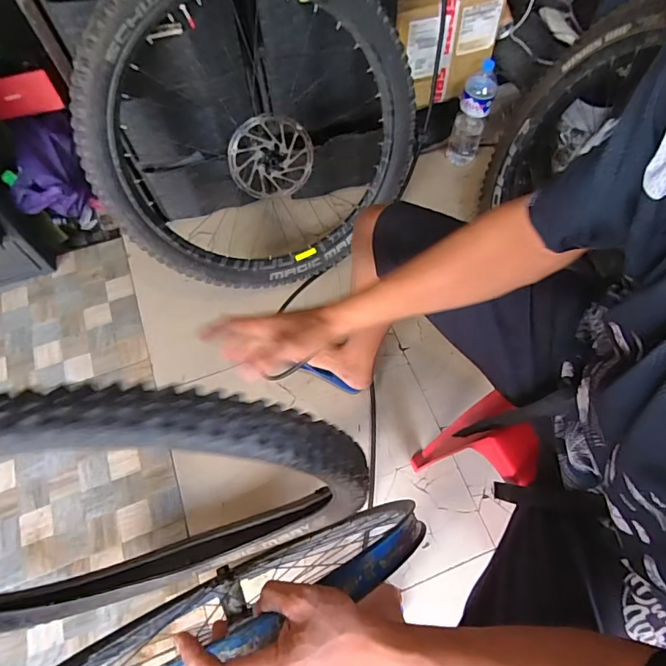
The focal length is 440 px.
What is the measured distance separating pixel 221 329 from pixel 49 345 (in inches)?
32.68

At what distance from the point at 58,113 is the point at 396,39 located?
837 mm

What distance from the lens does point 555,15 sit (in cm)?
112.7

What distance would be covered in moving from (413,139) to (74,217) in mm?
902

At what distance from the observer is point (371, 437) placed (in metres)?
1.025

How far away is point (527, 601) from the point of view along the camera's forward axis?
437mm

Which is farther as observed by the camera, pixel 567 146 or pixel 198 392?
pixel 567 146

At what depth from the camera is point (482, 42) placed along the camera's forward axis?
1111mm

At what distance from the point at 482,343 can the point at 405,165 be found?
0.655 meters

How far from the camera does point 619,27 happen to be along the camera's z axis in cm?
89.4

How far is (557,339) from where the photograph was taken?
1.769 ft

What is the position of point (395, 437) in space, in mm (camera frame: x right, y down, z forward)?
(149, 246, 1032)

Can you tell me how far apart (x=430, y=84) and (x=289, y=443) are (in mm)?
1092

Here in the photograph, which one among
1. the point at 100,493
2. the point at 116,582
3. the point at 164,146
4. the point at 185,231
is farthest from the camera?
the point at 185,231

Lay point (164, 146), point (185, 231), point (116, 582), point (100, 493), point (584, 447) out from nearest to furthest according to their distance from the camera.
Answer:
point (584, 447), point (116, 582), point (100, 493), point (164, 146), point (185, 231)

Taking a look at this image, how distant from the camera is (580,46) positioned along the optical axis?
3.191 ft

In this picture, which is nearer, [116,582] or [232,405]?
[232,405]

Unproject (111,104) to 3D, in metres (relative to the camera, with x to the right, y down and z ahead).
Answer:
(-0.388, -0.403, 0.814)

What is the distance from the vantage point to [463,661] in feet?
1.145

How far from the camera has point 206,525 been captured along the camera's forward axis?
922 mm

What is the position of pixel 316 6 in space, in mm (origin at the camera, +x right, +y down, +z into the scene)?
(-29, -619, 856)

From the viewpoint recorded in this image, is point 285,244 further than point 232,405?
Yes

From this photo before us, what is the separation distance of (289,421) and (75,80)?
2.288 feet
